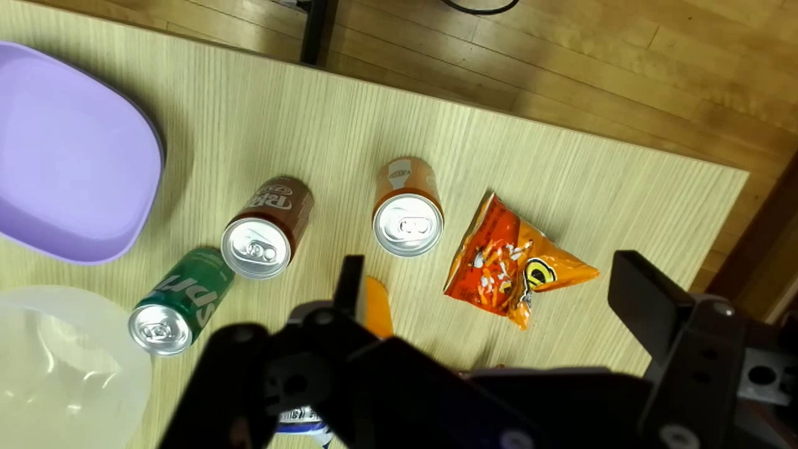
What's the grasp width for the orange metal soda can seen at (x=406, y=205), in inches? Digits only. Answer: 2
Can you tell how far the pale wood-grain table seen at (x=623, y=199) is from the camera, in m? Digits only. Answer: 0.45
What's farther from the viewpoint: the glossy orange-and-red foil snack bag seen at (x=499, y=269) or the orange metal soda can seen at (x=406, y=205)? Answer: glossy orange-and-red foil snack bag
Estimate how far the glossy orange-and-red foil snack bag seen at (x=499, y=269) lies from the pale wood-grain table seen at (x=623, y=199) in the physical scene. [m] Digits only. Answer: 0.14
